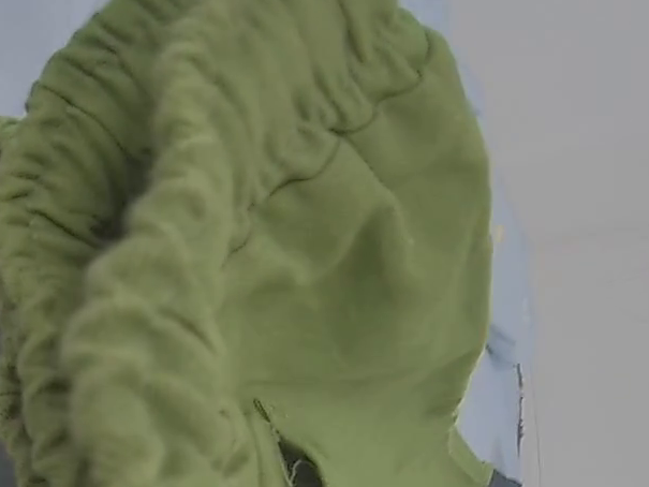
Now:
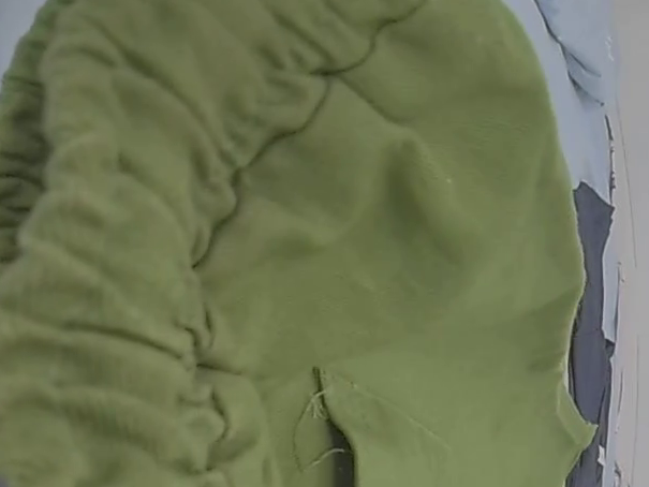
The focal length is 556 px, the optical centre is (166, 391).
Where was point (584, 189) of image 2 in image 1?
[491, 476]
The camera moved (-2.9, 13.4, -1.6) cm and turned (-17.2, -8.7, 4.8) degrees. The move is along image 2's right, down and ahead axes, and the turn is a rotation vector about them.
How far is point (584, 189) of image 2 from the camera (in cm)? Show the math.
Match in image 1: (491, 476)
Lens distortion: too large to triangulate
Depth by eye ≈ 54.5 cm
